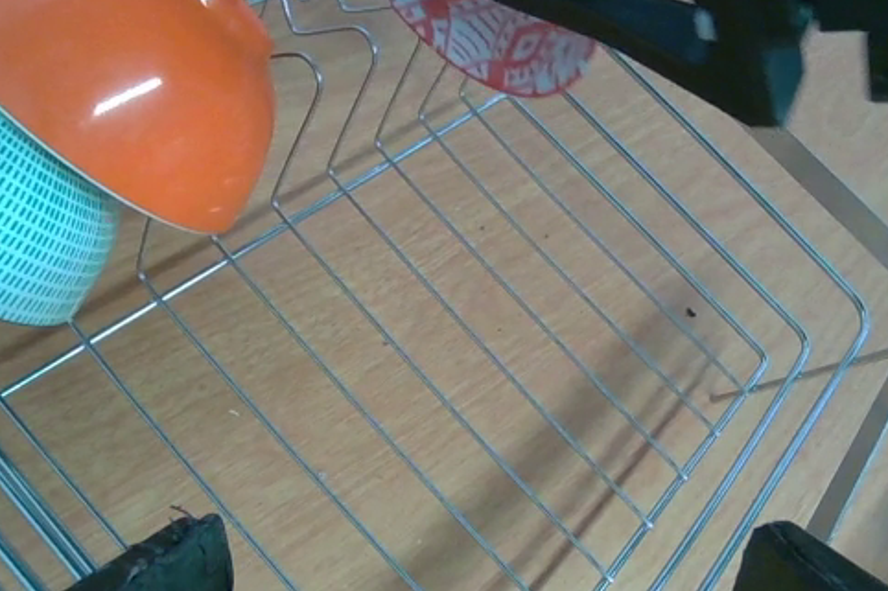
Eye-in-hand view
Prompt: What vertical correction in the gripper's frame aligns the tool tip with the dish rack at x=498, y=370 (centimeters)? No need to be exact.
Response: Down 10 cm

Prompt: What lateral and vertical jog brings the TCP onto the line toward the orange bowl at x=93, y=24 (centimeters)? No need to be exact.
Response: Left 10 cm and up 6 cm

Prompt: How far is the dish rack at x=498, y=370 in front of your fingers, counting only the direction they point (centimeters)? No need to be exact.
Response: 22 cm

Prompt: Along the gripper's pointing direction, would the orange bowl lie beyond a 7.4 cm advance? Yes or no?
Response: Yes

